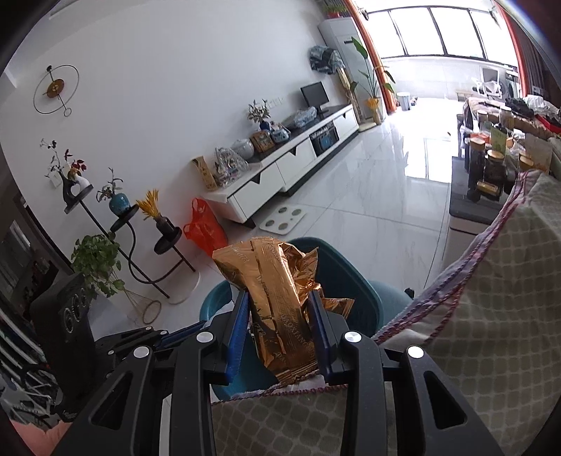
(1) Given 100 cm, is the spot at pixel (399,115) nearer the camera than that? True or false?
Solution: False.
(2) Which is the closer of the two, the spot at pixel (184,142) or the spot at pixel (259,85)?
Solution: The spot at pixel (184,142).
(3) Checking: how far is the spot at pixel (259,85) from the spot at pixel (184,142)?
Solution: ~94 cm.
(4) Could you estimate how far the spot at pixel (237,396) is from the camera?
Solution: ~12 cm.
